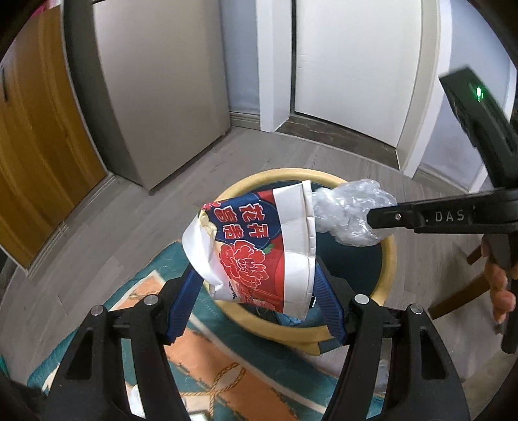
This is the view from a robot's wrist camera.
### I'm about to grab the red-and-white packet. How wide is it? A rough figure will do.
65 mm

